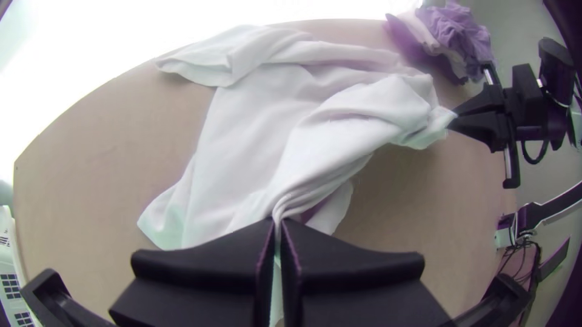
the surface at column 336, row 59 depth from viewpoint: 0.27 m
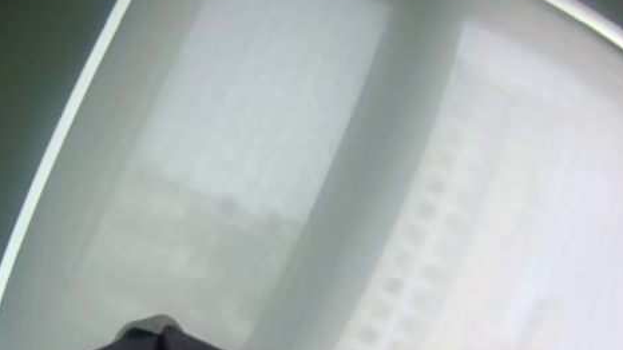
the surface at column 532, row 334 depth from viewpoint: 0.69 m
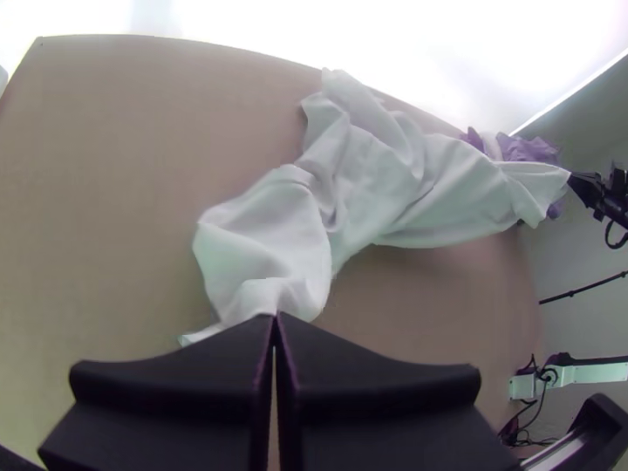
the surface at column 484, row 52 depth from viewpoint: 0.70 m
